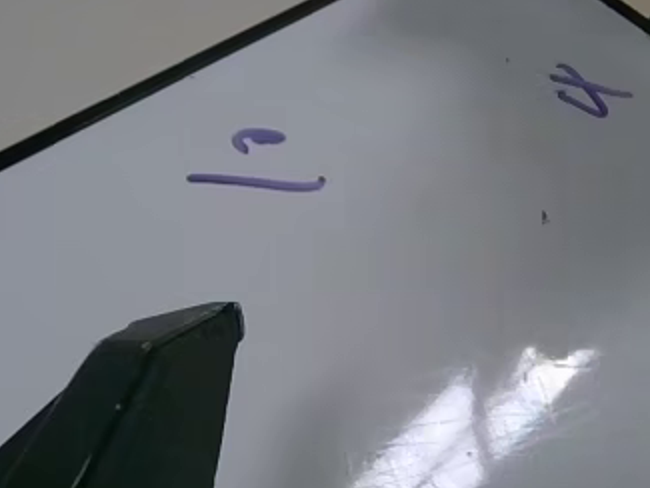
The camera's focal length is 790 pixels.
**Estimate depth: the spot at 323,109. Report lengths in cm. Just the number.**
19.8

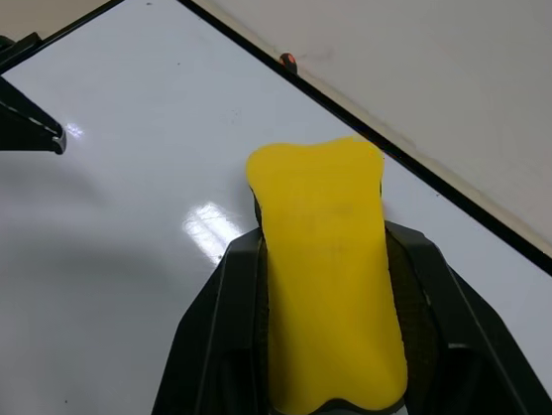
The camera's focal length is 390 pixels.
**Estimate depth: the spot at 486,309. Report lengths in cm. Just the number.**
6.7

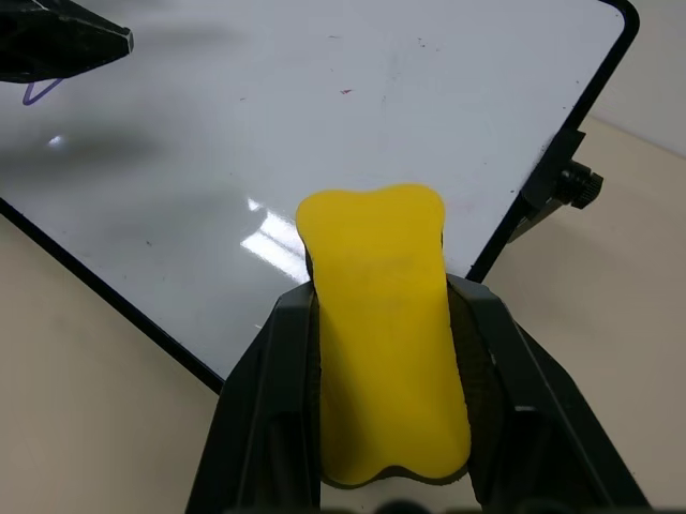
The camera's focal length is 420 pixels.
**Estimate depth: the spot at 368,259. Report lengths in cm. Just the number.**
9.5

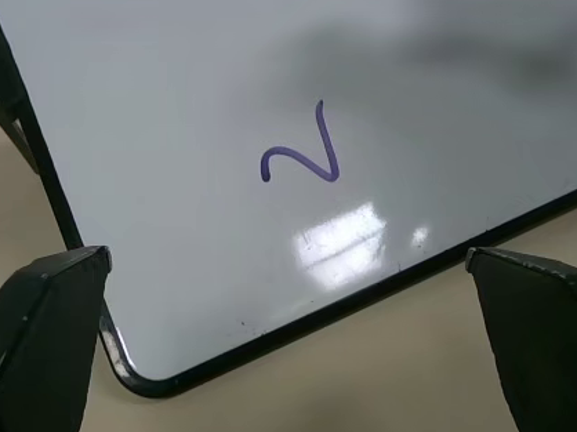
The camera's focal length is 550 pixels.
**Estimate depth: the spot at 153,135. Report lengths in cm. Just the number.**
17.4

